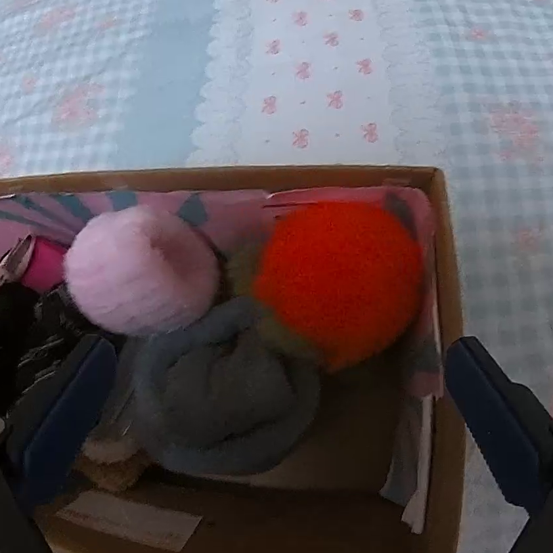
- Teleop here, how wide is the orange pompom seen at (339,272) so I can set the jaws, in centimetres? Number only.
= 7.0
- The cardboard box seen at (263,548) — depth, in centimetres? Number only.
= 13.4
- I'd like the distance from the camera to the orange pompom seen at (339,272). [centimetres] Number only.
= 15.6
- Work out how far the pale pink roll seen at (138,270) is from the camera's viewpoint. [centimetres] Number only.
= 15.7
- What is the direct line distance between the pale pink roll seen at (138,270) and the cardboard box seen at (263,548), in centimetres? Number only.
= 13.4
